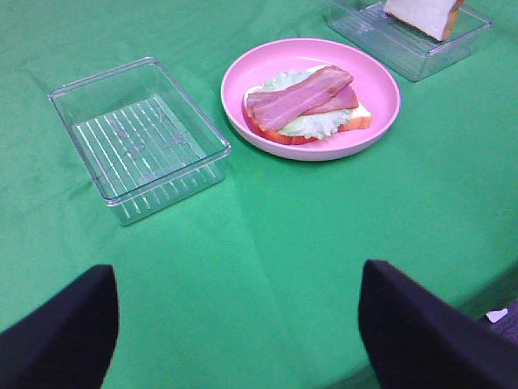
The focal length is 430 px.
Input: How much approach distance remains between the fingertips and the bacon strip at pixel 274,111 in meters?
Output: ~0.388 metres
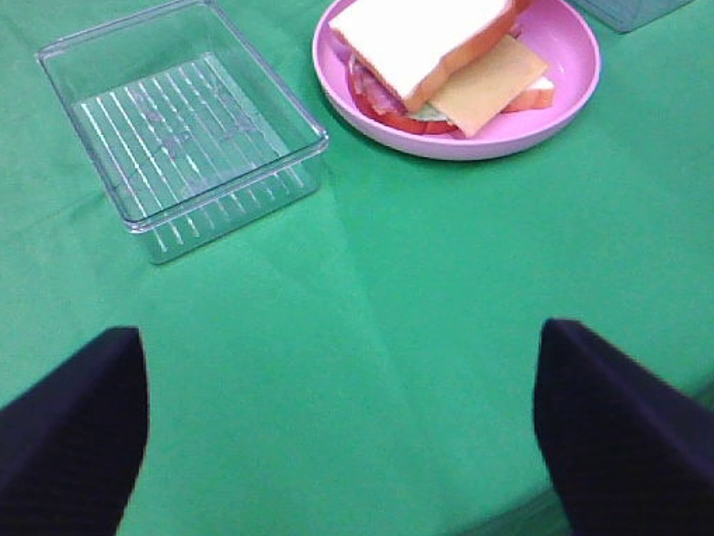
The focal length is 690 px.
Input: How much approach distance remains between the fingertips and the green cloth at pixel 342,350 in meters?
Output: ~0.233 metres
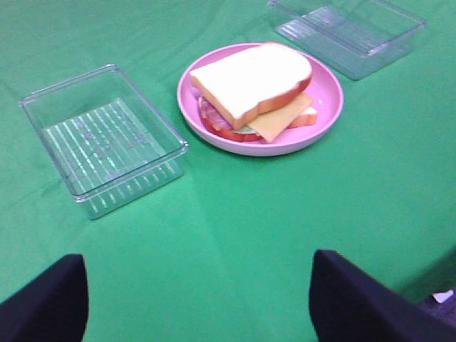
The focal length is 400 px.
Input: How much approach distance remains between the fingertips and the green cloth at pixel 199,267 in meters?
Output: ~0.232 metres
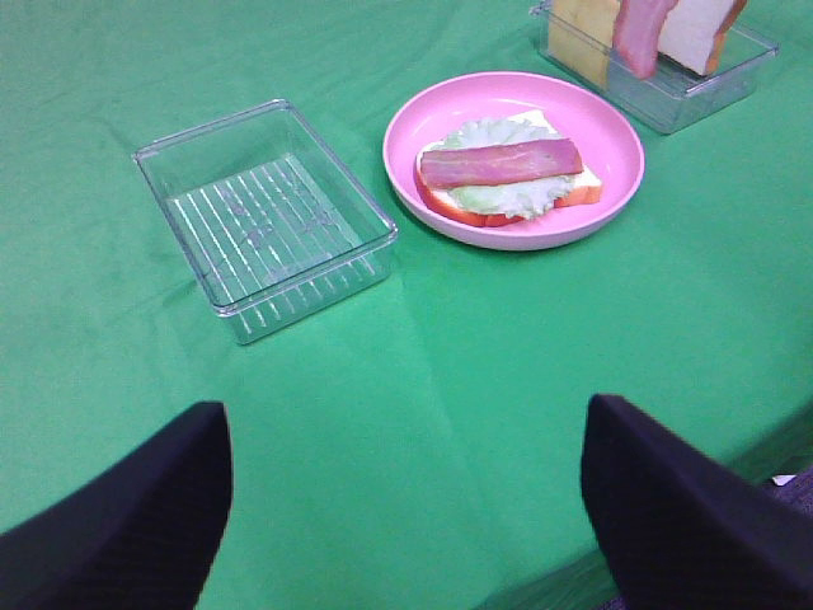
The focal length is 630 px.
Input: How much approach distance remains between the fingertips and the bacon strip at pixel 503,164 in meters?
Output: ~0.395 metres
